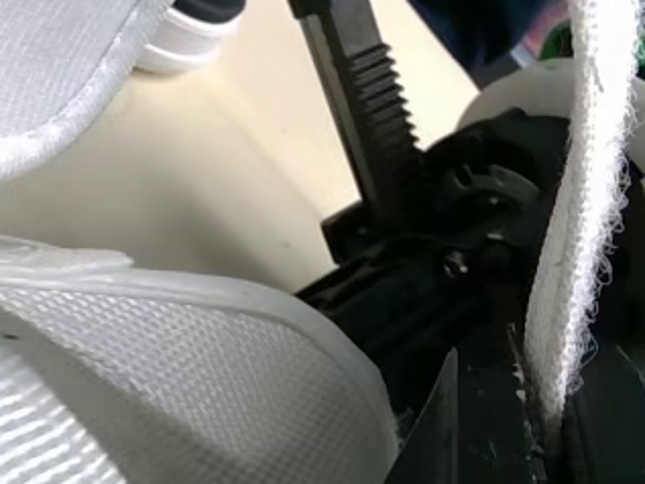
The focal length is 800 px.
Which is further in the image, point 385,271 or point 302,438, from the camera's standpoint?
point 385,271

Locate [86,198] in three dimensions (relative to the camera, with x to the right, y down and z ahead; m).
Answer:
(-0.054, -0.010, 0.200)

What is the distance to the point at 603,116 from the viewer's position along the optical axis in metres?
0.076

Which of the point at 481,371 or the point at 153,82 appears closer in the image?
the point at 481,371

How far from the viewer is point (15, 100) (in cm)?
11.0

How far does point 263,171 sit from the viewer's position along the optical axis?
27.9 cm

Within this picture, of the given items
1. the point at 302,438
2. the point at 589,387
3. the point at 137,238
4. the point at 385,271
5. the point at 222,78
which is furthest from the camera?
the point at 222,78

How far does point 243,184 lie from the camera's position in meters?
0.266

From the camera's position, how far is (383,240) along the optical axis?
0.152m

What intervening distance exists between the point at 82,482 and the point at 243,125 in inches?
8.79

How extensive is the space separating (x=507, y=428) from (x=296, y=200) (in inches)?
8.64

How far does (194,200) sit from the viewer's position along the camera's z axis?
241 millimetres

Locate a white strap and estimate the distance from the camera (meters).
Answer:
[584,163], 0.075 meters

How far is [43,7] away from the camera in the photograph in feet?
0.336

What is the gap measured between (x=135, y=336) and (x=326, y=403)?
2.5 centimetres

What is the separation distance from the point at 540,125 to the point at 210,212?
0.121 metres

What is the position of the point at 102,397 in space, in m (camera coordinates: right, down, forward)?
(-0.023, 0.017, 0.090)

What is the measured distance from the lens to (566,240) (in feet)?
0.249
